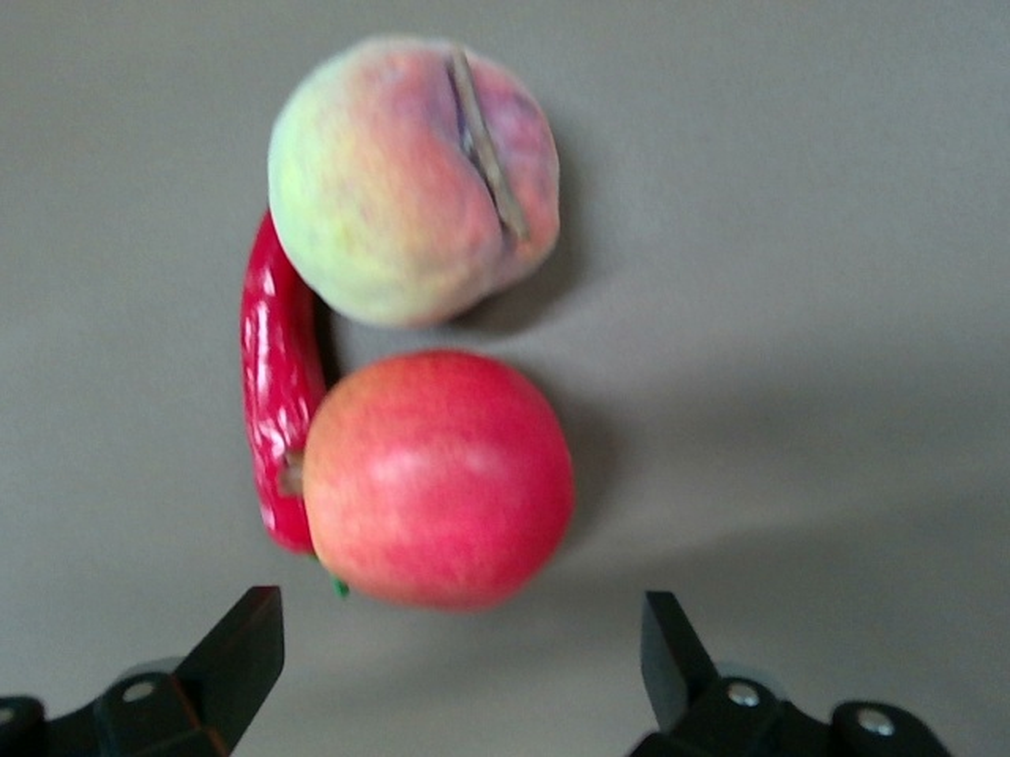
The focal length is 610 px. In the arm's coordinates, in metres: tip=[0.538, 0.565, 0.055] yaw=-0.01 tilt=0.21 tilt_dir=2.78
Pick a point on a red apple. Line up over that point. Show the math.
Red apple: pixel (439, 478)
Spot straight below the gripper: (468, 603)
Offset right in the picture ≈ -0.002 m
Offset up in the picture ≈ 0.037 m
Picture right, in the arm's axes = (cos(yaw), sin(yaw)) = (cos(-0.01), sin(-0.01)) = (1.000, -0.010)
Picture up, in the arm's axes = (-sin(yaw), cos(yaw)) = (0.010, 1.000)
Move = offset right × picture right + offset up × picture up = -0.002 × (1.000, -0.010) + 0.037 × (0.010, 1.000) = (-0.002, 0.037) m
New position = tip + move = (0.538, 0.565) + (-0.002, 0.037) = (0.536, 0.602) m
Distance to move = √((-0.002)² + 0.037²) = 0.037 m
Lined up already (within 0.02 m)? 0.037 ≥ 0.02, so no
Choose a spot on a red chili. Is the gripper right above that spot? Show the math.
Red chili: pixel (276, 395)
Spot straight below the gripper: (468, 603)
Offset right in the picture ≈ -0.071 m
Offset up in the picture ≈ 0.053 m
Picture right, in the arm's axes = (cos(yaw), sin(yaw)) = (cos(-0.01), sin(-0.01)) = (1.000, -0.010)
Picture up, in the arm's axes = (-sin(yaw), cos(yaw)) = (0.010, 1.000)
Move = offset right × picture right + offset up × picture up = -0.071 × (1.000, -0.010) + 0.053 × (0.010, 1.000) = (-0.070, 0.054) m
New position = tip + move = (0.538, 0.565) + (-0.070, 0.054) = (0.468, 0.619) m
Distance to move = √((-0.070)² + 0.054²) = 0.088 m
Lined up (within 0.02 m)? 0.088 ≥ 0.02, so no
